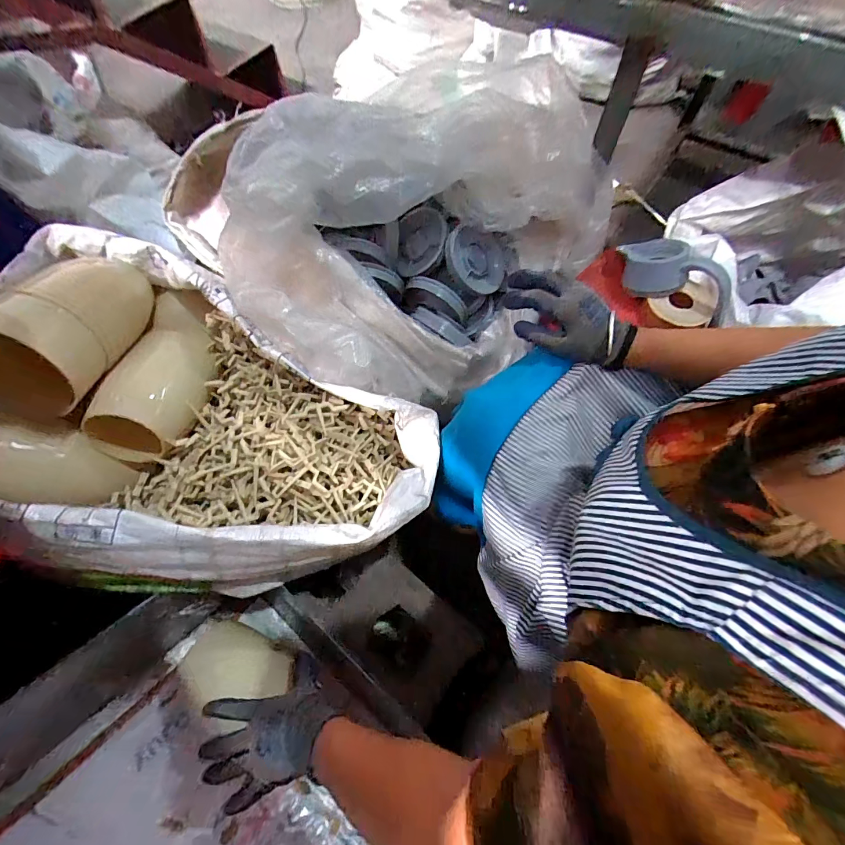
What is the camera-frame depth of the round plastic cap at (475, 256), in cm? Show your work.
Opposite edges: (476, 227), (476, 294)
Real size across the line of sight ≈ 13.2 cm
Apparent size = 294 − 227 = 67 px
Focal length ≈ 380 px
Distance = focal length × real size ÷ apparent size = 380 × 13.2 ÷ 67 = 74.9 cm
